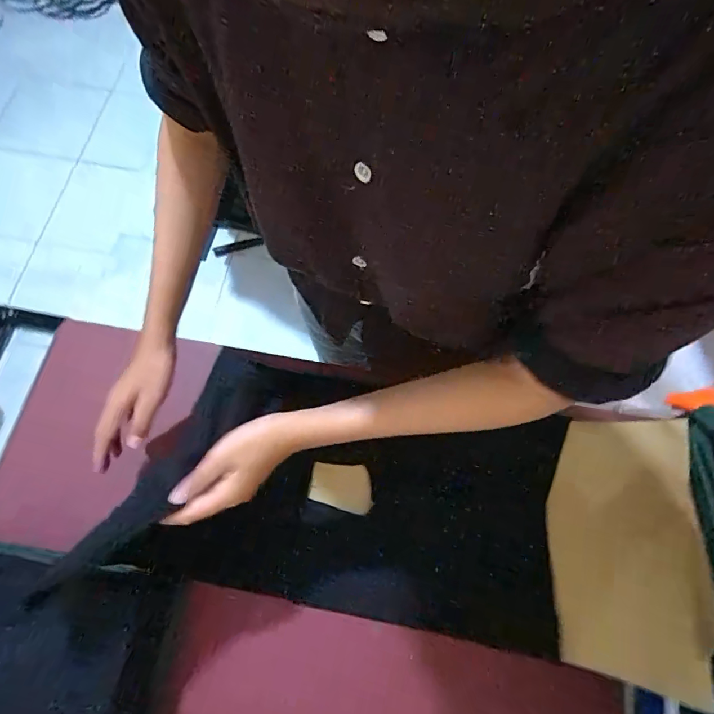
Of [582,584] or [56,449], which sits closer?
[582,584]

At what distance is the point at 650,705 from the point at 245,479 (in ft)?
1.574

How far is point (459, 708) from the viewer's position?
18.79 inches

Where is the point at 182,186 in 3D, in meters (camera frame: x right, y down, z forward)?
(-0.170, -0.166, 0.439)

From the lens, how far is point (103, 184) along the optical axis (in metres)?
1.830

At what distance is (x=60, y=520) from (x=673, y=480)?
0.721m

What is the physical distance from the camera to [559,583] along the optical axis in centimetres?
52.9

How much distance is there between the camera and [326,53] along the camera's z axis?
0.452 metres

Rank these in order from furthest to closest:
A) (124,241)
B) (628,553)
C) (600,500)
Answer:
(124,241) > (600,500) > (628,553)

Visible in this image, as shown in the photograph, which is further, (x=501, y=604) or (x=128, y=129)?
(x=128, y=129)

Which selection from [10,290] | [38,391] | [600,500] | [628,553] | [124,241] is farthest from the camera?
[124,241]

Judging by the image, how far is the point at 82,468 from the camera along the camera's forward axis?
60.1 cm

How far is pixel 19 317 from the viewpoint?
4.911 ft

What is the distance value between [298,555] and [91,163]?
188.7 cm

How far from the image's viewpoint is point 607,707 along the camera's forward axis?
45.4 centimetres

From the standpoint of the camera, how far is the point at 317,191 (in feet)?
1.649

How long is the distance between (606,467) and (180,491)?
482 mm

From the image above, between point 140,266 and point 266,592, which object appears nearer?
point 266,592

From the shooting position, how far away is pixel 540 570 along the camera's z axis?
1.684 ft

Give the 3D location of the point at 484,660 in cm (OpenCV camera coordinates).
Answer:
(13.6, 32.4, 48.1)

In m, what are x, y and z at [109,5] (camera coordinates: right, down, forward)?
(-1.191, -1.693, 2.168)

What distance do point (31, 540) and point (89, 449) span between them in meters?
0.122

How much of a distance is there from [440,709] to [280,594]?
0.684 ft
